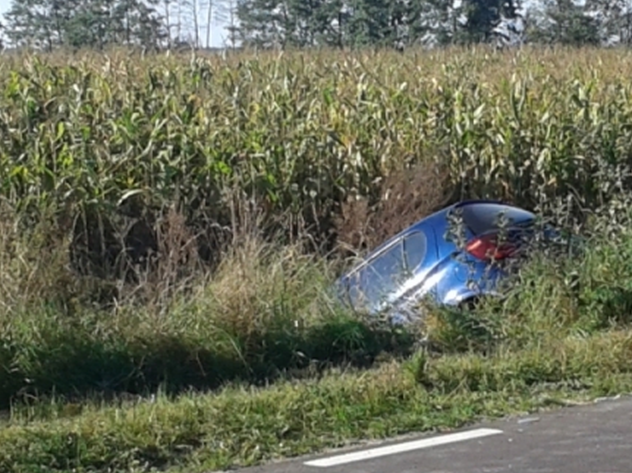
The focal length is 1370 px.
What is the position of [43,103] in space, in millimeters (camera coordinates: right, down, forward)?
(-2723, -1335, 13942)

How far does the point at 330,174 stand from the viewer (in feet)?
47.4

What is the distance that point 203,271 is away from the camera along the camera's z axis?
1146cm

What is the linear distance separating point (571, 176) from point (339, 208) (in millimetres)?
2788

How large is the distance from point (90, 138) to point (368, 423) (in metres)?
6.13

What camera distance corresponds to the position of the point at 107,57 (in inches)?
662

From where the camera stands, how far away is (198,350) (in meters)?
9.91

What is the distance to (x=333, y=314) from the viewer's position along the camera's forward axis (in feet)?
35.0

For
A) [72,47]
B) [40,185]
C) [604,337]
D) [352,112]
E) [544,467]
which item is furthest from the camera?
[72,47]

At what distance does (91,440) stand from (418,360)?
242 centimetres

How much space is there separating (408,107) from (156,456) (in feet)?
28.3

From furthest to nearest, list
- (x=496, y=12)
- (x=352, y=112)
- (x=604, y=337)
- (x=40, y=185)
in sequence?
1. (x=496, y=12)
2. (x=352, y=112)
3. (x=40, y=185)
4. (x=604, y=337)

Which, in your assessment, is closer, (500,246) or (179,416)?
(179,416)

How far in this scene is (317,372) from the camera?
988 cm

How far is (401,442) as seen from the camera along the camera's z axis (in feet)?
25.5

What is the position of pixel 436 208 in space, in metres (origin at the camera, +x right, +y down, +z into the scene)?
(1.26, -0.29, 14.41)

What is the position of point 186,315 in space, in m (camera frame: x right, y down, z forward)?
(-0.94, 0.58, 10.16)

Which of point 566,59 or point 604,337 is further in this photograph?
point 566,59

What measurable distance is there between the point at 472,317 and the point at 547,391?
1.94 metres

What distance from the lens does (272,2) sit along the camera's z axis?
3861 centimetres

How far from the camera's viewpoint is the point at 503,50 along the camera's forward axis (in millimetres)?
22481

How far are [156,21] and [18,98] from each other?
11.1 m

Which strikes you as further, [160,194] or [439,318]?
[160,194]
